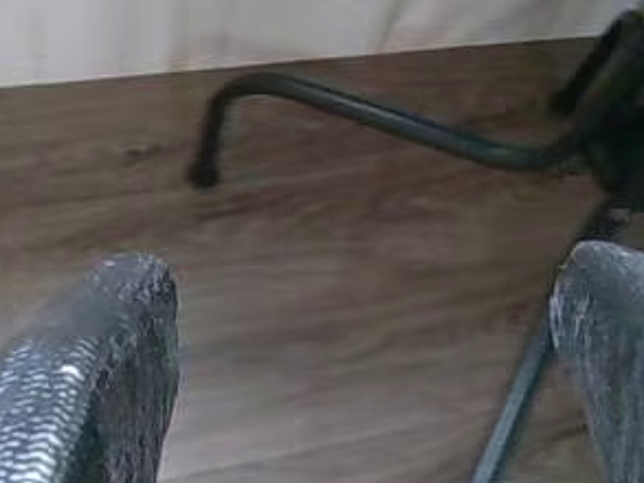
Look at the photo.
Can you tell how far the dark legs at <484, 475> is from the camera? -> It's 60.2 cm away.
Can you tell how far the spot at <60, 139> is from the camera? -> It's 88.9 cm away.
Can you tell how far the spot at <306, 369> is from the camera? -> It's 83.6 cm away.
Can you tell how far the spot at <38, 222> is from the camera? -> It's 84.1 cm away.
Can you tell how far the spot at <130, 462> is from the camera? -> It's 7.7 cm away.
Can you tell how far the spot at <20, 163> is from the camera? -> It's 86.6 cm away.
